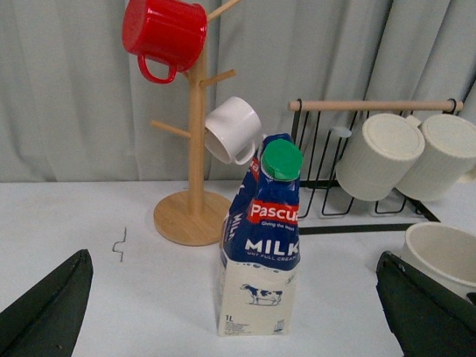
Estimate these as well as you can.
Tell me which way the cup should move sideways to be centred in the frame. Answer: right
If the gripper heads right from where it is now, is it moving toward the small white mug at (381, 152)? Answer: yes
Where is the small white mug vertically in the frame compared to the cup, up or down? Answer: down
